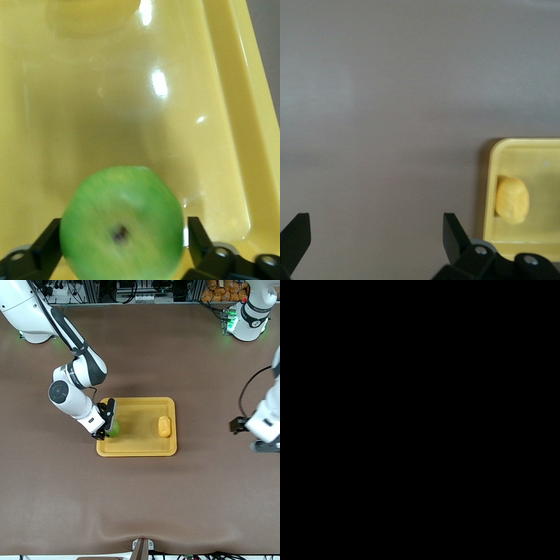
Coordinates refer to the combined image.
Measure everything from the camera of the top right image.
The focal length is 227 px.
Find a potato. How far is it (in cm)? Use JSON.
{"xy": [511, 200], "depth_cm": 43.1}
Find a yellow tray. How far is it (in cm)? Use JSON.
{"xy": [490, 192], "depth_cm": 46.1}
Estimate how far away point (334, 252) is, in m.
0.519
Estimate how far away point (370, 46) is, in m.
0.437
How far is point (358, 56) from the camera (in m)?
0.442
